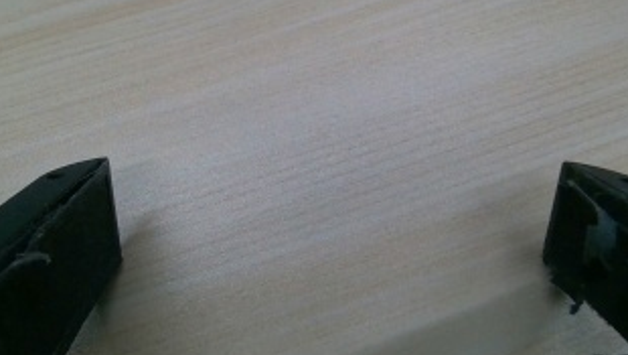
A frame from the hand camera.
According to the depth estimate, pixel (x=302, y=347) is 9 cm from the camera.
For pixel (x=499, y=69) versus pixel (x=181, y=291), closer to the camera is pixel (x=181, y=291).
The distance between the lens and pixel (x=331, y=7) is 13 cm.
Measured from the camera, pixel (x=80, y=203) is 7 cm away.
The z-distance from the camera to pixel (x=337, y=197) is 11 cm.
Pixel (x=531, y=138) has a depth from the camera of 11 cm.
